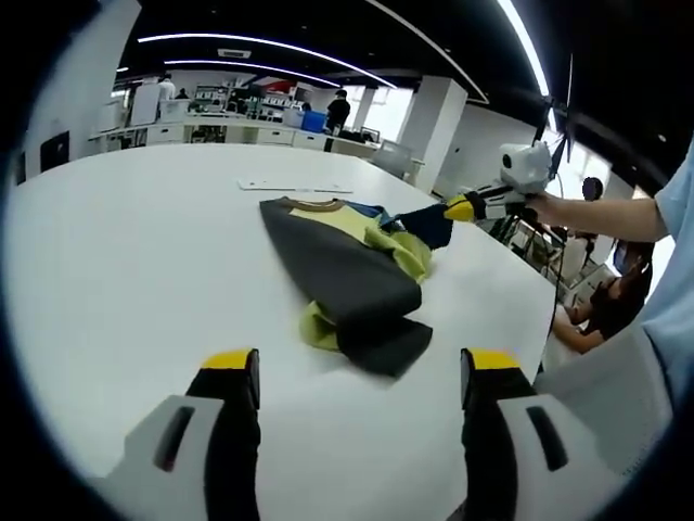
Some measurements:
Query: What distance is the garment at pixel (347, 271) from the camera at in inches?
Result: 9.7 inches
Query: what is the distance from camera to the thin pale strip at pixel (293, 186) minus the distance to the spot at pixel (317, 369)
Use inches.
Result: 13.6 inches
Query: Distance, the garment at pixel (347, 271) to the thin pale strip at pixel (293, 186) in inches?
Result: 14.0 inches
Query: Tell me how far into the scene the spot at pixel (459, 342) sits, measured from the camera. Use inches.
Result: 9.5 inches
